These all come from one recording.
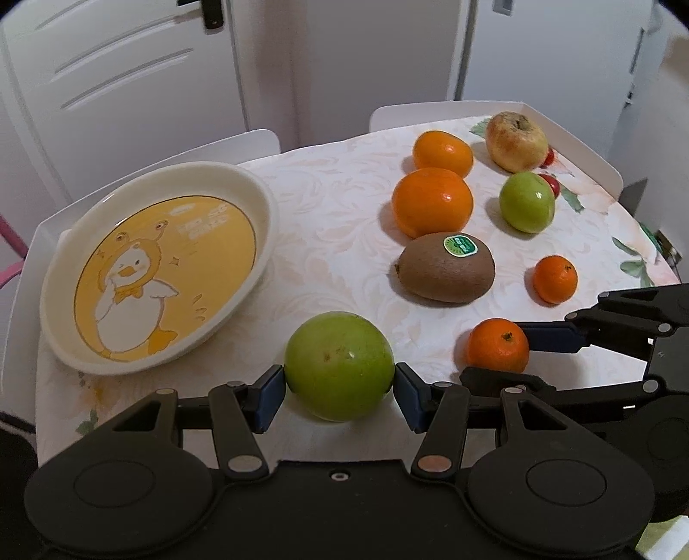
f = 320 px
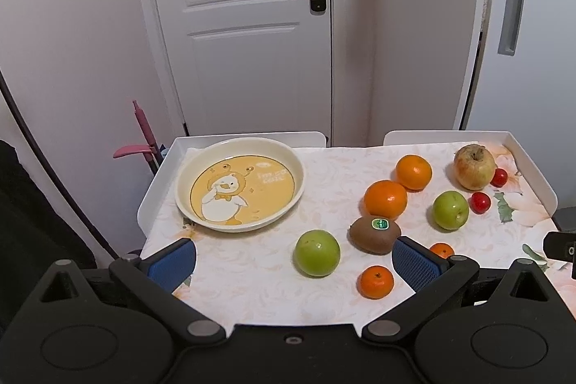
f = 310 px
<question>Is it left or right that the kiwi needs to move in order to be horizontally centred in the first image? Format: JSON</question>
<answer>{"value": "left"}</answer>
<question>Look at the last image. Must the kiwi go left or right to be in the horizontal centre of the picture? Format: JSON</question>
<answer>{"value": "left"}</answer>
